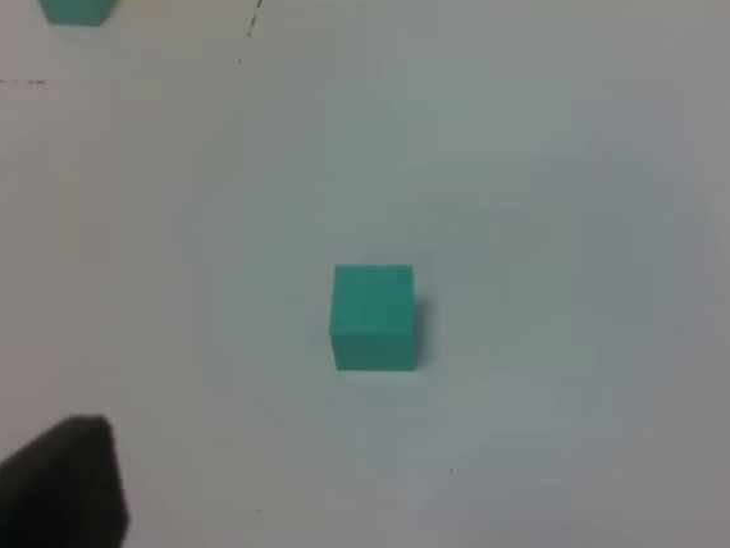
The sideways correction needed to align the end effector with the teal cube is 0.5 inches to the left.
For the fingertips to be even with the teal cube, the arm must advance 9.3 inches.
